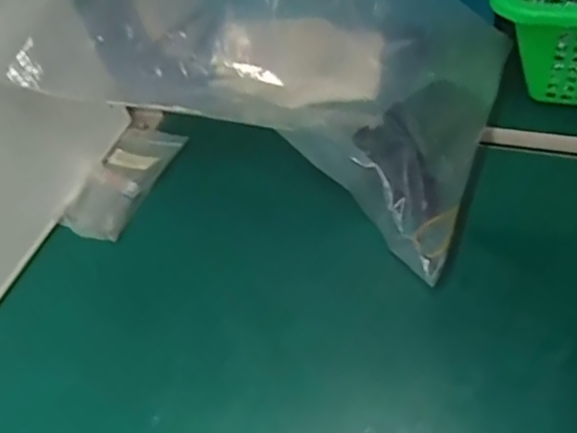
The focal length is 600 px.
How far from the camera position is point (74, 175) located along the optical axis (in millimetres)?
544

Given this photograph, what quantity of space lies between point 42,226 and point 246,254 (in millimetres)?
192

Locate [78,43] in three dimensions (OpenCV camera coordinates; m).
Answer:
(-0.183, -0.151, 0.526)

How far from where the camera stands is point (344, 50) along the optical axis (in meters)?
0.585

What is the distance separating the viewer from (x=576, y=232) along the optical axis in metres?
0.553

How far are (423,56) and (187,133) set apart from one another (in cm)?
22.2

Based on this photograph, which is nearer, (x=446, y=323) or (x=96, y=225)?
(x=446, y=323)

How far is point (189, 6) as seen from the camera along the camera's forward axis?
58.1 centimetres

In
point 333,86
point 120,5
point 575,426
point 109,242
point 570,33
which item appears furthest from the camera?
point 333,86

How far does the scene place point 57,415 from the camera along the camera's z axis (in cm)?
40.4

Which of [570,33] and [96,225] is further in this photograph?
[96,225]

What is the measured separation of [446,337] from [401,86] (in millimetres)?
268

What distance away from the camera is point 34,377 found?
1.397 feet

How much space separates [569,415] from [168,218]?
0.321 m

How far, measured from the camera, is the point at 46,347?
17.33 inches

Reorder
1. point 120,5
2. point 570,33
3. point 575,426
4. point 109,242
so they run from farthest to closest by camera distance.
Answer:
1. point 120,5
2. point 109,242
3. point 570,33
4. point 575,426

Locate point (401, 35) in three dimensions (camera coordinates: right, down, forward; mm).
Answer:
(101, -161, 536)

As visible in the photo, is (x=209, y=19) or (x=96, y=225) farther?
(x=209, y=19)

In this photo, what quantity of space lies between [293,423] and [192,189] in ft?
0.724

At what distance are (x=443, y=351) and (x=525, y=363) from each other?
50 mm

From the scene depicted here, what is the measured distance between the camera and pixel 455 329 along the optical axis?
0.397 m

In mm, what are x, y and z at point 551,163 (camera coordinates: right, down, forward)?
(215, -43, 492)

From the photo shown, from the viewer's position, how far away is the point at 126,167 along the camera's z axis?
54.0 centimetres
